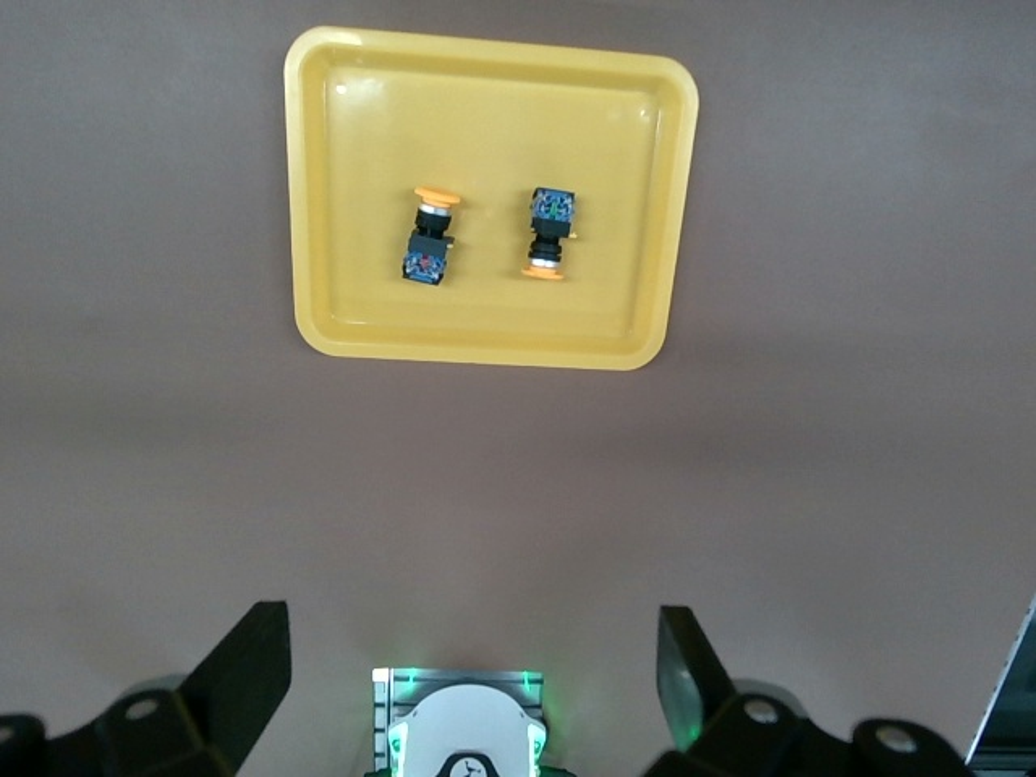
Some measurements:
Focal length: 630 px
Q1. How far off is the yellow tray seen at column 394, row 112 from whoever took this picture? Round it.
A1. The camera sees the yellow tray seen at column 394, row 112 at a depth of 53cm.

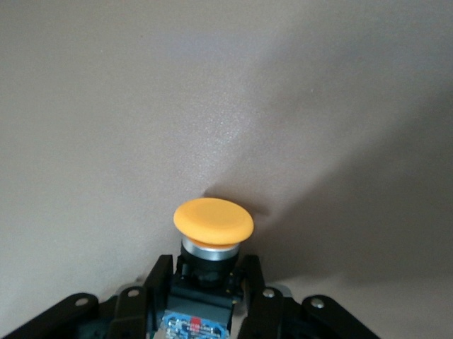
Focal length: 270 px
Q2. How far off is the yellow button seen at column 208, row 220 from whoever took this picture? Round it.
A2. The camera sees the yellow button seen at column 208, row 220 at a depth of 13cm.

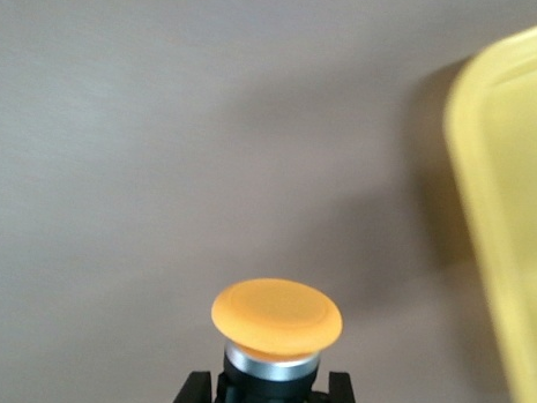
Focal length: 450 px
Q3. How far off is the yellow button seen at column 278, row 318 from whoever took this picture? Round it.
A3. The camera sees the yellow button seen at column 278, row 318 at a depth of 13cm.

